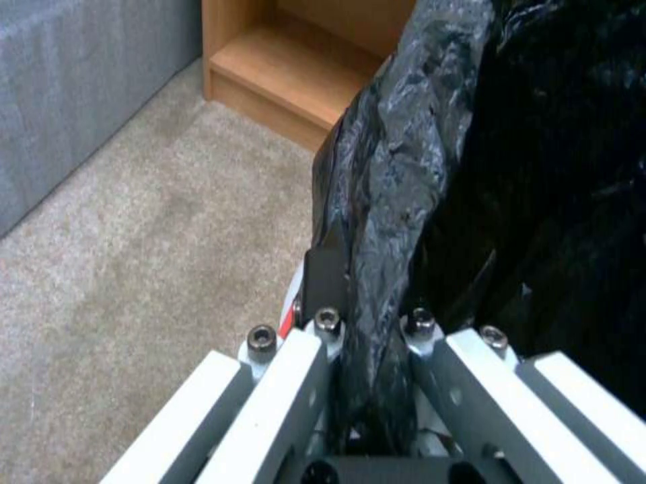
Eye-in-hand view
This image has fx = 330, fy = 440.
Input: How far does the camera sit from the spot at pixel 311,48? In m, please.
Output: 0.711
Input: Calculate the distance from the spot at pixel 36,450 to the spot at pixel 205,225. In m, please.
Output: 0.266
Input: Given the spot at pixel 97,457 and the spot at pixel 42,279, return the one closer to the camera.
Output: spot at pixel 97,457
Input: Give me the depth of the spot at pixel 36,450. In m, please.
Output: 0.309
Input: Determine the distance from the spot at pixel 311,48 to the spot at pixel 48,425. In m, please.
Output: 0.646
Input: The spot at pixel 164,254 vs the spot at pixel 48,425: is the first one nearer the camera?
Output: no
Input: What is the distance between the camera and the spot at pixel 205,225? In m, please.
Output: 0.491
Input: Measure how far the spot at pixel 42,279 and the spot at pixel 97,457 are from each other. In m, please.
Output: 0.187
